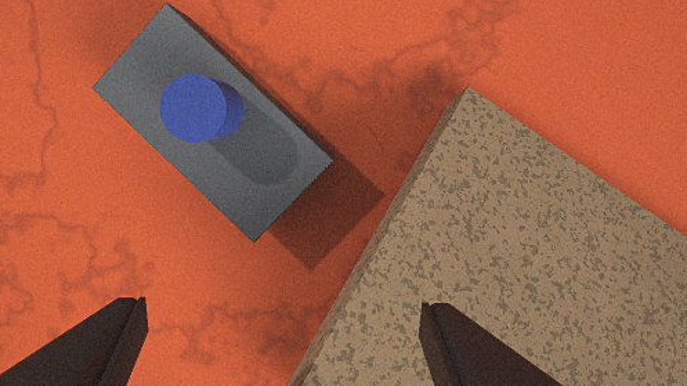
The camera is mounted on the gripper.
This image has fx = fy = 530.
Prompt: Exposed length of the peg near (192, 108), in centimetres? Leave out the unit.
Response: 3.2

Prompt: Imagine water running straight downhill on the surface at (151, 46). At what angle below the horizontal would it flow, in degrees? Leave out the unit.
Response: 0

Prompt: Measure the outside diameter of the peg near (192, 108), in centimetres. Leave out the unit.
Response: 2.3

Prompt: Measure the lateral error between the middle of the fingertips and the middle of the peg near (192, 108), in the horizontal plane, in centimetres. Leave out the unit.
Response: 6.1

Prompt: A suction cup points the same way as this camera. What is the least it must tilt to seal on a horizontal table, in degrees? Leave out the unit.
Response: 8

